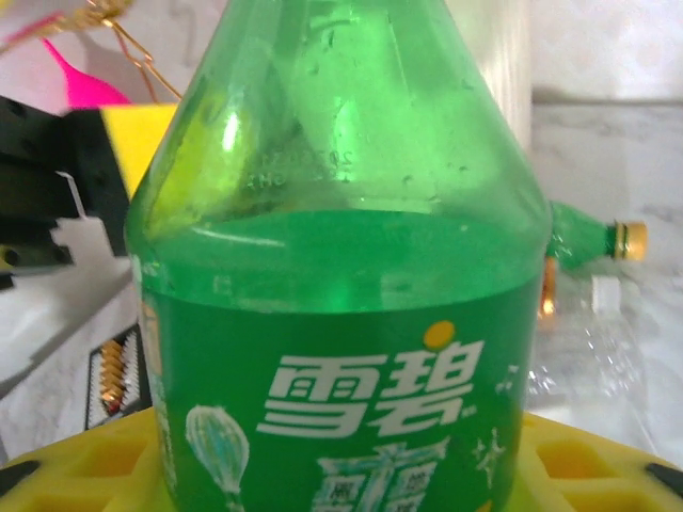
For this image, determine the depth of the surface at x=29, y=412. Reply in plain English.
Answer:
About 19.5 in from the camera.
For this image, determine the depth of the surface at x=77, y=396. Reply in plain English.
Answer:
About 19.0 in from the camera.
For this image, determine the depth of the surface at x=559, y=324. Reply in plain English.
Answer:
About 11.6 in from the camera.
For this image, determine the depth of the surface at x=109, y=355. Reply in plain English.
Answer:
About 18.6 in from the camera.
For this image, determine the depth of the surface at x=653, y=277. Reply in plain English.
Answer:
About 12.9 in from the camera.
